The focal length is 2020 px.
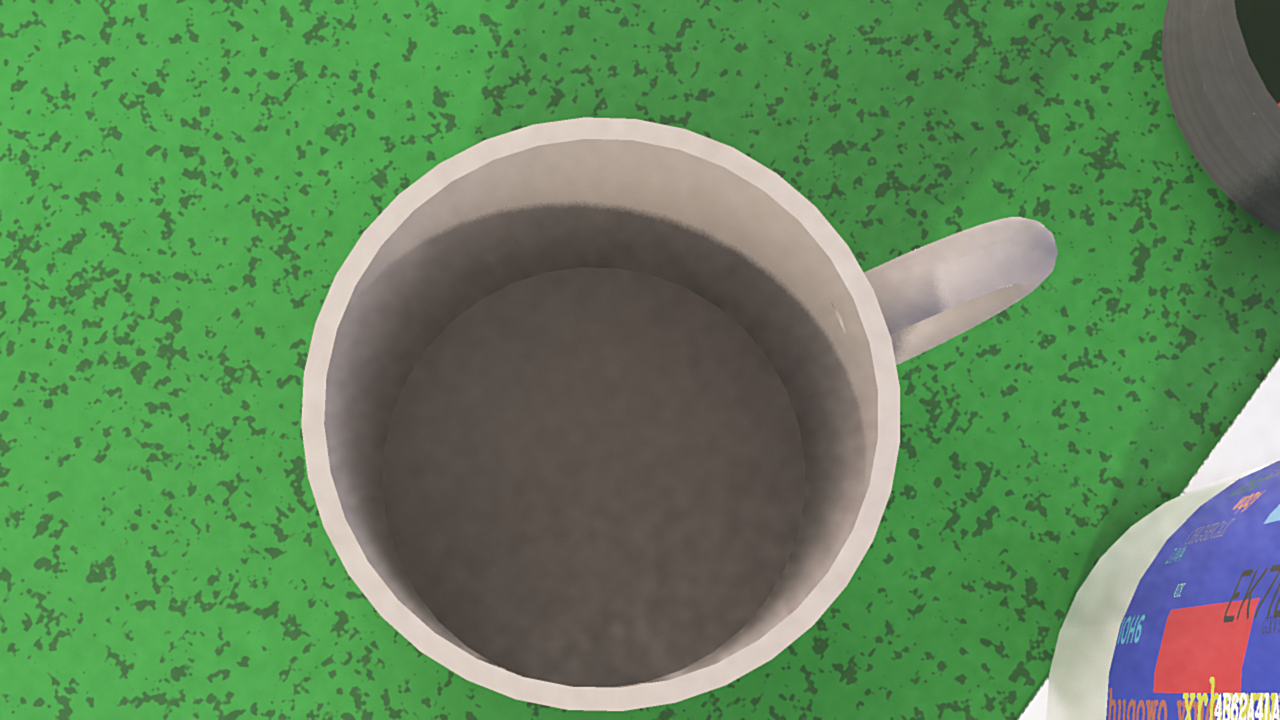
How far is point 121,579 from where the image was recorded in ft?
1.152

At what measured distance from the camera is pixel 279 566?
1.156 feet

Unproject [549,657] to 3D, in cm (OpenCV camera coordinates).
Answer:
(-1.6, 5.1, 34.7)

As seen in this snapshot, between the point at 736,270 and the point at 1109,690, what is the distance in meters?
0.088

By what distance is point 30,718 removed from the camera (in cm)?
34.7

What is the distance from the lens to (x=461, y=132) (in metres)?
0.366

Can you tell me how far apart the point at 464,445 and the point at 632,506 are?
0.031m

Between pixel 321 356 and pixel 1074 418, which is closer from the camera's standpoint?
pixel 321 356

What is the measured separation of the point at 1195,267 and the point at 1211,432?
30 millimetres

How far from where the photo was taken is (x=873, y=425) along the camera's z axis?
27.4 cm

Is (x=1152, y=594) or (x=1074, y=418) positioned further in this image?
(x=1074, y=418)

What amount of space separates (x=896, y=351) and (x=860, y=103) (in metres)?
0.056

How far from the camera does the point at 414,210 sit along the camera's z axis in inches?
10.75

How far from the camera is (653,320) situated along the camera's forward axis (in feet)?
1.173

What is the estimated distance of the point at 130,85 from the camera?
0.365 metres

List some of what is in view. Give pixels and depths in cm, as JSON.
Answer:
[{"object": "mug", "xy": [620, 407], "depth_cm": 35.5}]

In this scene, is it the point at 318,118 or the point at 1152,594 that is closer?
the point at 1152,594

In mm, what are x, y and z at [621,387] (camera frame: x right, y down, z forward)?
(-3, 5, 356)
